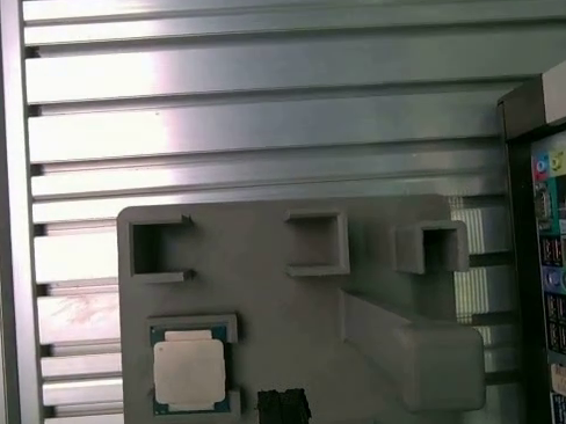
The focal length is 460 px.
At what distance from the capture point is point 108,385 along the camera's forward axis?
0.288 meters

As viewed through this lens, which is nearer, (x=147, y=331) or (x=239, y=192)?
(x=147, y=331)

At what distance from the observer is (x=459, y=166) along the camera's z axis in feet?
1.045

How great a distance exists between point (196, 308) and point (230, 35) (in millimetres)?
183

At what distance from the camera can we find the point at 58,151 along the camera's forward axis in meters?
0.296

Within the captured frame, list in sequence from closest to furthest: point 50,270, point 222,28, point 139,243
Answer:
point 139,243, point 50,270, point 222,28

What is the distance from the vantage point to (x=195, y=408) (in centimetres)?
27.3

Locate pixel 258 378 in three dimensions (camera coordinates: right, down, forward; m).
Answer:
(-0.016, 0.107, 0.290)

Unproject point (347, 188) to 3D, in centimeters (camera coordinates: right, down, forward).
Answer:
(4.2, -1.6, 31.1)

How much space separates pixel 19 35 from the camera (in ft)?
0.978

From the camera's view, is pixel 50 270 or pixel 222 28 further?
pixel 222 28

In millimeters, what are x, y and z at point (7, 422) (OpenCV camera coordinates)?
(-179, 137, 279)

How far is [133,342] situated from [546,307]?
26.2cm

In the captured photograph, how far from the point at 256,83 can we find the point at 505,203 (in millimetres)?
185

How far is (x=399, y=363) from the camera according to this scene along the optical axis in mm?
167

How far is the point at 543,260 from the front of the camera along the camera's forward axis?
296 millimetres

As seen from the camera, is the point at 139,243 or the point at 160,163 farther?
the point at 160,163

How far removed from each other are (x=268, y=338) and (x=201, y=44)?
0.656 feet

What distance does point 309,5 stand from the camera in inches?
12.47

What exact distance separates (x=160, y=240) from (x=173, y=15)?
15.2cm

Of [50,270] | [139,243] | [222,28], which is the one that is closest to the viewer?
[139,243]

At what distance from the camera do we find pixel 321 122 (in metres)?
0.312

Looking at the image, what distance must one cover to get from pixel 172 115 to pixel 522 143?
226mm
